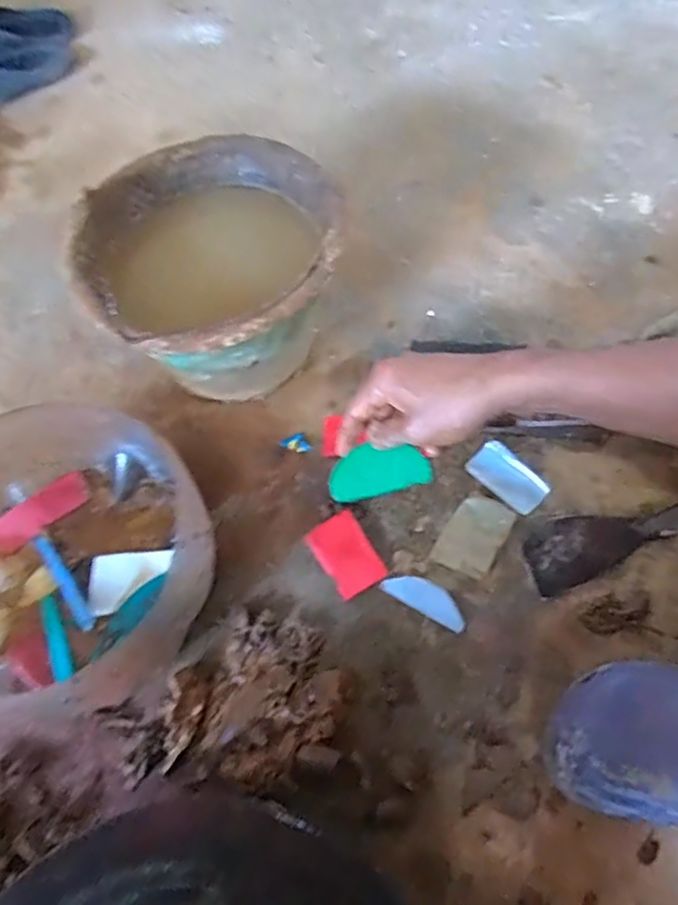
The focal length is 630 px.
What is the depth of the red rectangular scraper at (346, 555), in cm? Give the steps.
Edge pixels: (324, 521), (367, 589)
True size ≈ 7.4 cm
Apparent size = √((367 − 324)² + (589 − 521)²) = 80 px
Depth = focal length × true size / apparent size = 630 × 7.4 / 80 = 58.3 cm
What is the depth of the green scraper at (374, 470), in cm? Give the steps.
Edge pixels: (327, 486), (430, 459)
True size ≈ 8.9 cm
Apparent size = √((430 − 327)² + (486 − 459)²) = 106 px
Depth = focal length × true size / apparent size = 630 × 8.9 / 106 = 52.9 cm
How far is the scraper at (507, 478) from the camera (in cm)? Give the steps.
Edge pixels: (477, 451), (538, 506)
True size ≈ 7.9 cm
Apparent size = √((538 − 477)² + (506 − 451)²) = 82 px
Depth = focal length × true size / apparent size = 630 × 7.9 / 82 = 60.7 cm
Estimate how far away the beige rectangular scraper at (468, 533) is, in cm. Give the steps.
Edge pixels: (494, 499), (454, 571)
True size ≈ 7.6 cm
Apparent size = √((494 − 454)² + (571 − 499)²) = 82 px
Depth = focal length × true size / apparent size = 630 × 7.6 / 82 = 58.4 cm
